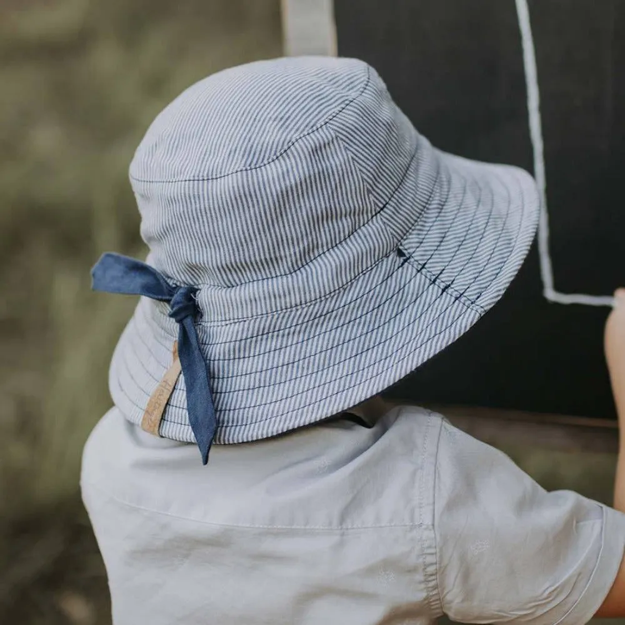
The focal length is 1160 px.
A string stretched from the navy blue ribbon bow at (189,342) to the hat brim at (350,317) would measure ten centimetres.
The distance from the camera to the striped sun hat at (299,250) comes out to seventy-one centimetres.
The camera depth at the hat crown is sixty-nine centimetres.
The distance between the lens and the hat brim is seventy-two centimetres.
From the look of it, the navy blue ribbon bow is seventy-two centimetres from the camera.
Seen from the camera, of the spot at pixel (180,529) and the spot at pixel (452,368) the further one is the spot at pixel (452,368).
